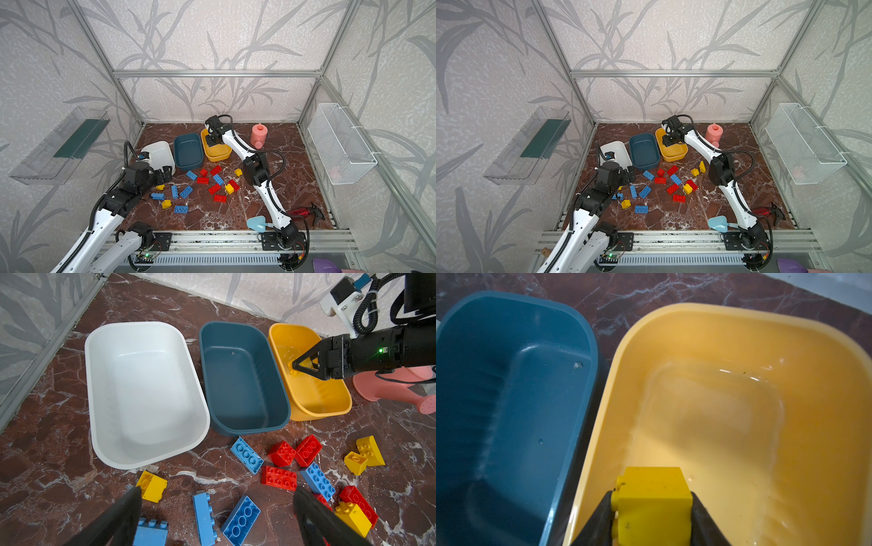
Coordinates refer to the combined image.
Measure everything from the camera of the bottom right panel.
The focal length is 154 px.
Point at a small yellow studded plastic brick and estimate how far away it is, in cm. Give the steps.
Pixel: (652, 485)
Edge pixels: (611, 506), (692, 506)
Apparent size = 692 − 611 = 81 px
True size ≈ 4.0 cm
Depth = focal length × true size / apparent size = 154 × 4.0 / 81 = 7.6 cm
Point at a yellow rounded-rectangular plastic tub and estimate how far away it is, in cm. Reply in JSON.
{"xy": [743, 312], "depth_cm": 10.2}
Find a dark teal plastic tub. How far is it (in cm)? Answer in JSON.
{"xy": [542, 415], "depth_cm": 18.6}
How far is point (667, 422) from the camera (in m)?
0.162
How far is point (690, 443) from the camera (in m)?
0.157
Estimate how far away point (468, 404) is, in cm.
16.9
